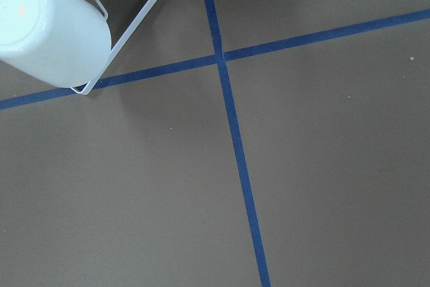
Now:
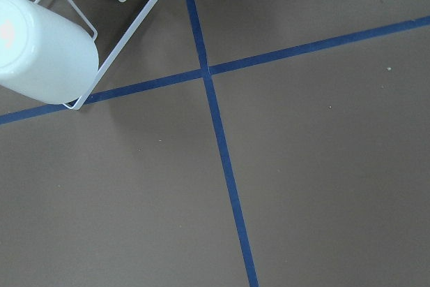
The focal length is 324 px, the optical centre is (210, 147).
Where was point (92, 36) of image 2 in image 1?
[104, 16]
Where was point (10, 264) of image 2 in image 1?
[14, 252]
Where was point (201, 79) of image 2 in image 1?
[215, 65]
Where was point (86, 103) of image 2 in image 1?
[95, 88]
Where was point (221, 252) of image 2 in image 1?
[232, 245]
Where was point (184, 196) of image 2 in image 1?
[195, 187]
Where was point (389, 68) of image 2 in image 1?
[411, 58]
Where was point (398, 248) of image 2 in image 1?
[415, 245]
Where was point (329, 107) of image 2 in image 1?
[348, 97]
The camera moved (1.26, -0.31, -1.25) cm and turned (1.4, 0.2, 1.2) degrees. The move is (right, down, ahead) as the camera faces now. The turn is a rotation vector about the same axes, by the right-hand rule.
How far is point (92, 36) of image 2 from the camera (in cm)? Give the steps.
In image 1: (104, 16)
Lens distortion: small
With the camera's turn undone = (104, 16) rotated by (-1.4, -0.2, -1.2) degrees = (101, 27)
Disparity in x = 101 − 92 = 9 px, too small to triangulate
Depth ≈ 36.0 cm
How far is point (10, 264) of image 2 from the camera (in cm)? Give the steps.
In image 1: (14, 252)
Lens distortion: small
With the camera's turn undone = (14, 252) rotated by (-1.4, -0.2, -1.2) degrees = (13, 265)
Disparity in x = 13 − 10 = 3 px, too small to triangulate
Depth ≈ 37.0 cm
